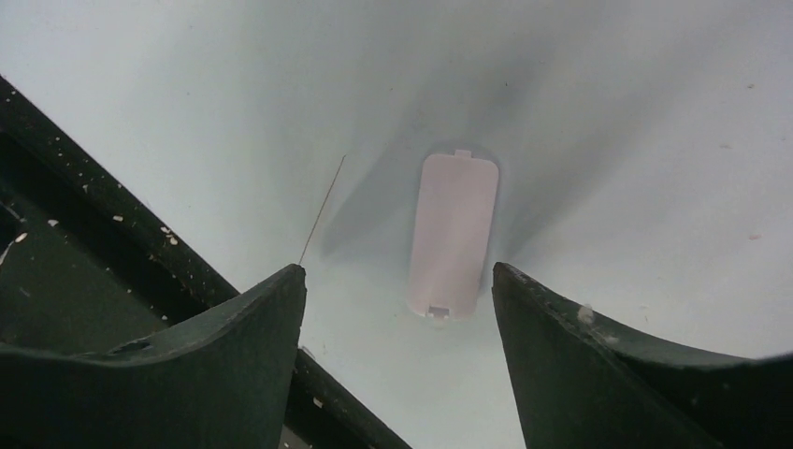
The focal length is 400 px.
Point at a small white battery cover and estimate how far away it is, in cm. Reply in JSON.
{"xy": [458, 187], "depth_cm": 14.9}
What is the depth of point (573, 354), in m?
0.081
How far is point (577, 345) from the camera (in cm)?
7.9
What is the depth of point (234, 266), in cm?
16.4
